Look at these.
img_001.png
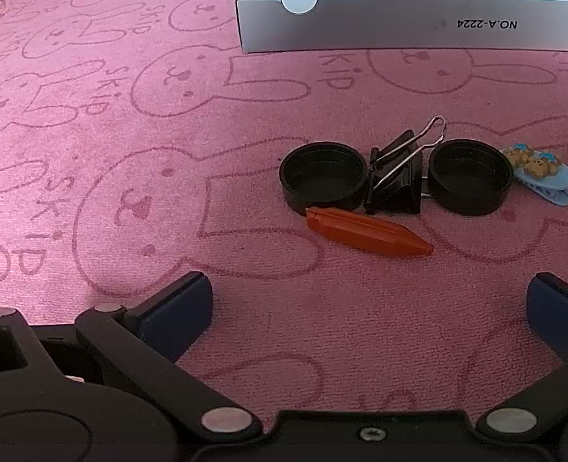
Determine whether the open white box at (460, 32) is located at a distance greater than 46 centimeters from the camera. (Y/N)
N
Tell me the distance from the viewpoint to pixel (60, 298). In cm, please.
17.5 centimeters
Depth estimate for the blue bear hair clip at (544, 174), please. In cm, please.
17.0 centimeters
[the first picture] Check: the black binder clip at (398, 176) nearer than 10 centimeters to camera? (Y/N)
N
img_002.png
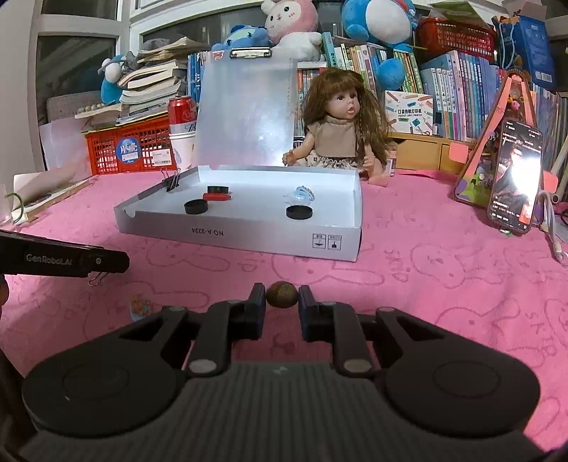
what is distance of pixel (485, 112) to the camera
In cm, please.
47.9 centimeters
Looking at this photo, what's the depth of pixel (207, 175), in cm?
49.6 centimeters
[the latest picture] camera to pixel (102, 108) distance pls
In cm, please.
56.9 centimeters
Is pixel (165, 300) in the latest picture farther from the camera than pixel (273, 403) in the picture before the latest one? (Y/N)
Y
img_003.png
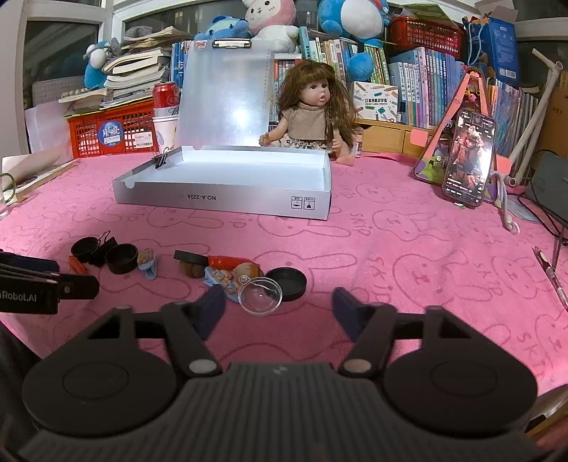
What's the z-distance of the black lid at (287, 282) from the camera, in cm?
20.2 centimeters
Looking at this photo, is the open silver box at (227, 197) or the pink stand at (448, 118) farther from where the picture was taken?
the pink stand
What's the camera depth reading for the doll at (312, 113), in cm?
54.3 centimeters
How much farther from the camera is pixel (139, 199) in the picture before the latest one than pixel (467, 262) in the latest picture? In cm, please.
11.3 centimeters
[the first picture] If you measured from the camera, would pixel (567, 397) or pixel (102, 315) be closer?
pixel (567, 397)
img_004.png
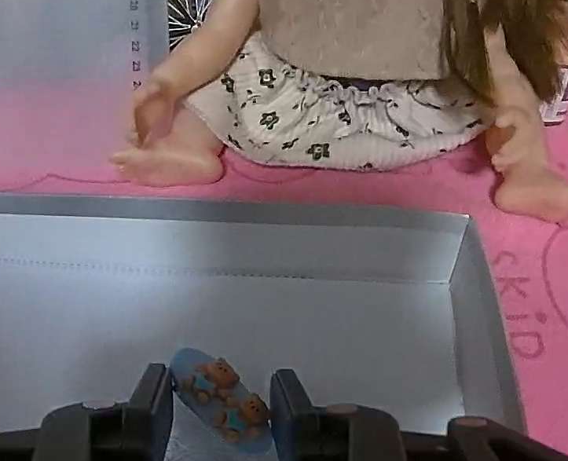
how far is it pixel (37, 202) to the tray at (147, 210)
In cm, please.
4.7 centimeters
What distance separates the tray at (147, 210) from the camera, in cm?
21.2 centimeters
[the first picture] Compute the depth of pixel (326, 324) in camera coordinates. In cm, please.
15.6 centimeters
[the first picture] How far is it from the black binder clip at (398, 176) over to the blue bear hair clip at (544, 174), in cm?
5.9 centimeters
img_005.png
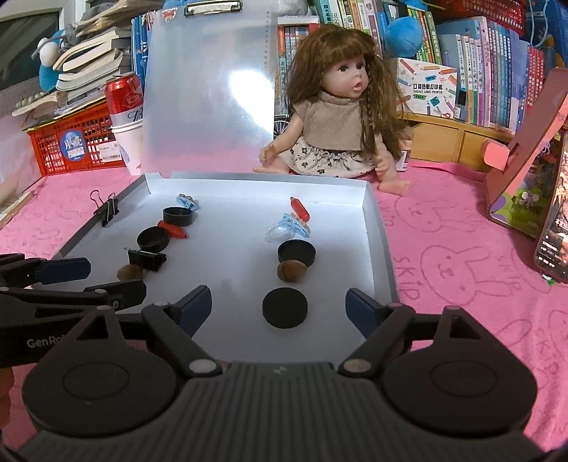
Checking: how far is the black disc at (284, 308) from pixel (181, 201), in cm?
19.4 centimeters
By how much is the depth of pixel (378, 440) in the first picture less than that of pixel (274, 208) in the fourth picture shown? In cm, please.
14.8 centimeters
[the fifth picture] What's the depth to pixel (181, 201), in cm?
30.6 centimeters
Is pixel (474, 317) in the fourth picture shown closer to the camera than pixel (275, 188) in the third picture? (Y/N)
Y
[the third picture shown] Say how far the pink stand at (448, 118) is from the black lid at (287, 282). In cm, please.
43.6 centimeters
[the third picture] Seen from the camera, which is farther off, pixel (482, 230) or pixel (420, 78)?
pixel (420, 78)
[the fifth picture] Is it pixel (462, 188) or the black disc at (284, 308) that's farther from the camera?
pixel (462, 188)
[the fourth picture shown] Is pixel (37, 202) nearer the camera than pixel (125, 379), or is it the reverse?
pixel (125, 379)
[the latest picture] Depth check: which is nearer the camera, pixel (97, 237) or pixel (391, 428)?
pixel (391, 428)
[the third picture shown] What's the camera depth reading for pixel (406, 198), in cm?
39.0 centimeters
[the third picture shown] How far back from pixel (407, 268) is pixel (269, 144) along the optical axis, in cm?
34.5 centimeters
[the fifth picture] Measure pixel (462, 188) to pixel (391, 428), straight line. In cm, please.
43.9 centimeters
